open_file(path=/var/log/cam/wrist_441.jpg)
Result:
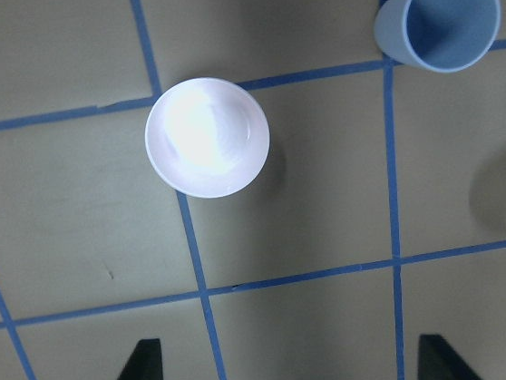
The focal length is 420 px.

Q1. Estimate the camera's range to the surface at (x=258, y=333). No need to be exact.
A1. 54 cm from the camera.

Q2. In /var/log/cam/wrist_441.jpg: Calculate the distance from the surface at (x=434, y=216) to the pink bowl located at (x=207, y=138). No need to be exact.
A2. It comes to 28 cm.

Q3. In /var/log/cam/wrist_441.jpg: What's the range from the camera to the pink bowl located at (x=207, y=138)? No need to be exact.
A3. About 45 cm.

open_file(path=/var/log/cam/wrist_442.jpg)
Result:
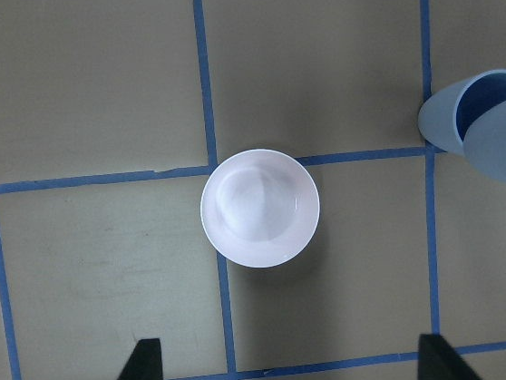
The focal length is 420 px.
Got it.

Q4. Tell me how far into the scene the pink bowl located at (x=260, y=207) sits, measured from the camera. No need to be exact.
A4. Depth: 46 cm.

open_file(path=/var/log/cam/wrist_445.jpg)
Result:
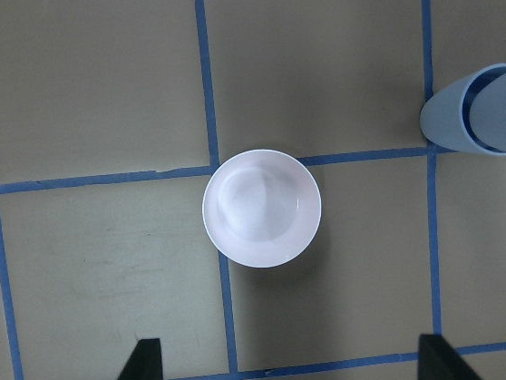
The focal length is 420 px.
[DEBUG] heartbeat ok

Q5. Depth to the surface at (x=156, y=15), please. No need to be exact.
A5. 44 cm.

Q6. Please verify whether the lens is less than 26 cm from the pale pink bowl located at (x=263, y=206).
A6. nope

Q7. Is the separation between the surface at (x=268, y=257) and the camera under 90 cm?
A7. yep

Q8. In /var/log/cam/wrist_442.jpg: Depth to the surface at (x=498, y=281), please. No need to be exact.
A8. It's roughly 49 cm from the lens.

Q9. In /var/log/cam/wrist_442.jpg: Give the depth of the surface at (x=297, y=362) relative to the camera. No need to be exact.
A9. 49 cm from the camera.

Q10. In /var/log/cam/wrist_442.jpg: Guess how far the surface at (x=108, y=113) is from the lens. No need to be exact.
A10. 45 cm, roughly.

